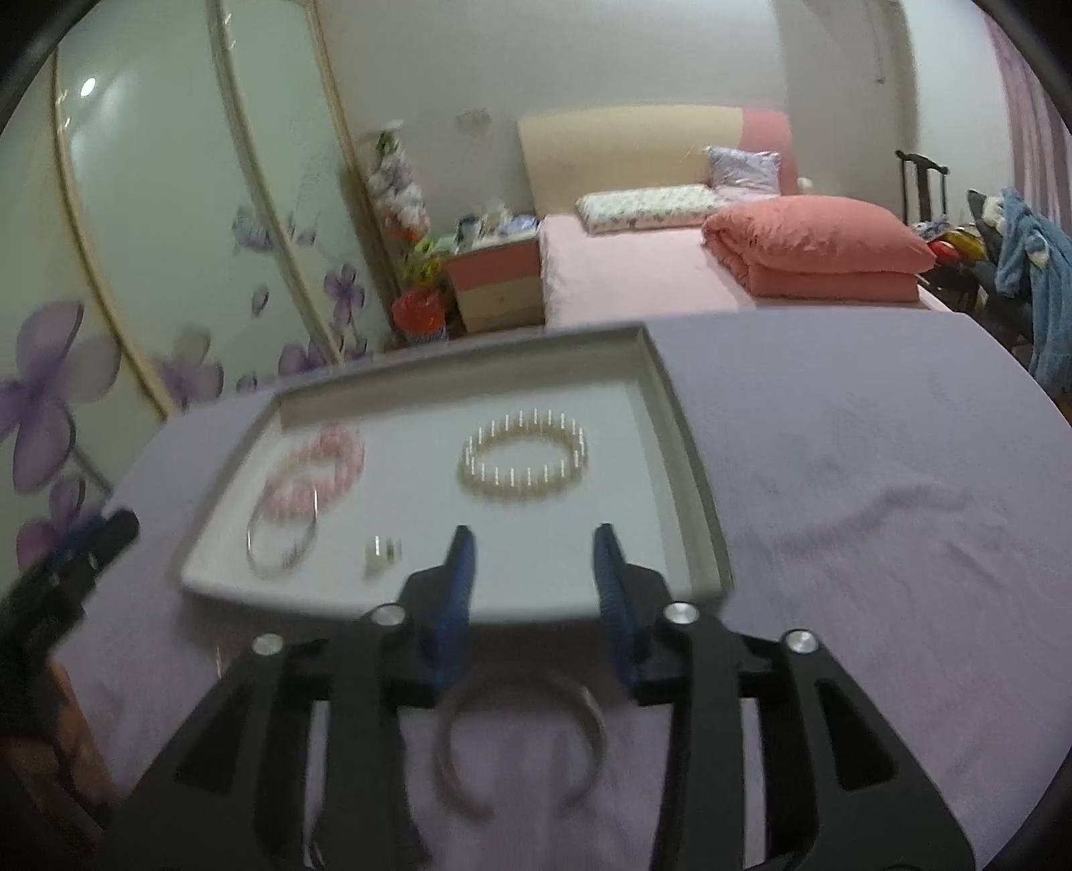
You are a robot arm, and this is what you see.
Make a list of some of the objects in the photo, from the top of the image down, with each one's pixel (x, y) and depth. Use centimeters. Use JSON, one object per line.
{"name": "bed", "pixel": [569, 156], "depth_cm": 167.3}
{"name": "white floral pillow", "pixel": [690, 205], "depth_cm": 145.6}
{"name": "pink folded quilt", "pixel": [802, 246], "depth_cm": 83.0}
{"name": "nightstand", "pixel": [497, 285], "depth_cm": 187.0}
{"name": "red trash bin", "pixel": [419, 313], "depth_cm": 185.9}
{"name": "white tray", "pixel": [415, 414], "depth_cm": 30.7}
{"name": "pearl bracelet", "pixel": [477, 476], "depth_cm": 24.0}
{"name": "pink bead bracelet", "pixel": [286, 496], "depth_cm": 25.6}
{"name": "silver bangle", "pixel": [290, 558], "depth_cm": 21.7}
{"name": "silver bangle", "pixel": [481, 682], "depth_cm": 15.1}

